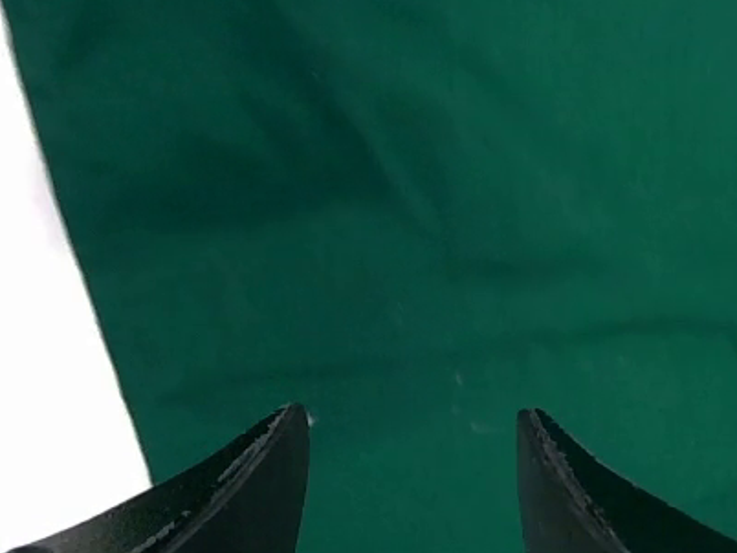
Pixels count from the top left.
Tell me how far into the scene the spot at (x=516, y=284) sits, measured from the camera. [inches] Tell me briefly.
The distance between the lens and the spot at (x=516, y=284) is 9.3 in.

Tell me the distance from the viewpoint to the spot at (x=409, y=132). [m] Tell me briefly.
In camera coordinates, the spot at (x=409, y=132) has a depth of 0.213 m.

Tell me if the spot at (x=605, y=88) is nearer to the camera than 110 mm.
No.

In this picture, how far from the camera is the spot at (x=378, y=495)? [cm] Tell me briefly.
The estimated depth of the spot at (x=378, y=495) from the camera is 25.2 cm.

